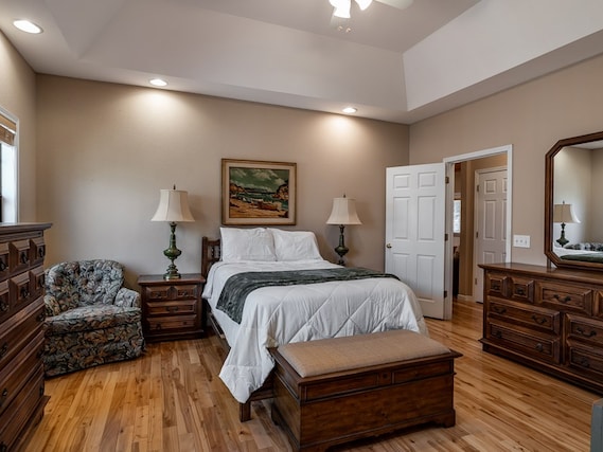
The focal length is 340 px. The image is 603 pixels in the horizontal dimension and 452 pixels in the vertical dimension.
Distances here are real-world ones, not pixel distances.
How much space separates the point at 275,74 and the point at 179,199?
174 centimetres

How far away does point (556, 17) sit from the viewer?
2.83m

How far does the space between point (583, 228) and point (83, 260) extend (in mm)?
4863

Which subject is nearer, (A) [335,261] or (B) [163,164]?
(B) [163,164]

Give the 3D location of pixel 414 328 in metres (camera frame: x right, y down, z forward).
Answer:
(0.83, 0.76, 2.55)

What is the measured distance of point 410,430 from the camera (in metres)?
2.16

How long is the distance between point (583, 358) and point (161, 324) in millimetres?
3699

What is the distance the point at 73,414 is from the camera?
7.19ft

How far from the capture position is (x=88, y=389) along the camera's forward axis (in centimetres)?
252

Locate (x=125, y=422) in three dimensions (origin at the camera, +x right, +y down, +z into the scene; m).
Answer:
(-1.12, 1.25, 2.13)

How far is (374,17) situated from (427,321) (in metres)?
3.63

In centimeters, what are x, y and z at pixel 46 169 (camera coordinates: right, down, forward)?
(-268, -59, 348)

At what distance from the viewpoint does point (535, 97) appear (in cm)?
357

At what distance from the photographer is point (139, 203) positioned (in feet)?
12.6

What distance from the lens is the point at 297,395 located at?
72.3 inches

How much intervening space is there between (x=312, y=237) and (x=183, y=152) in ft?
6.05

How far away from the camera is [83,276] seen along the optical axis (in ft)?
11.0

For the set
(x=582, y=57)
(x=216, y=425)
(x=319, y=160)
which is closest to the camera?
(x=216, y=425)

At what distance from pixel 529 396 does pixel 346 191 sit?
3.09m

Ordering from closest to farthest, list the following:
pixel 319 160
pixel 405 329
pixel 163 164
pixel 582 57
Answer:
pixel 405 329 < pixel 582 57 < pixel 163 164 < pixel 319 160

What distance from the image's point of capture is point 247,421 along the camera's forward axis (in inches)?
86.5

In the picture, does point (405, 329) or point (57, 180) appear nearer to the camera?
point (405, 329)

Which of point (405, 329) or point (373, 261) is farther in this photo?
point (373, 261)
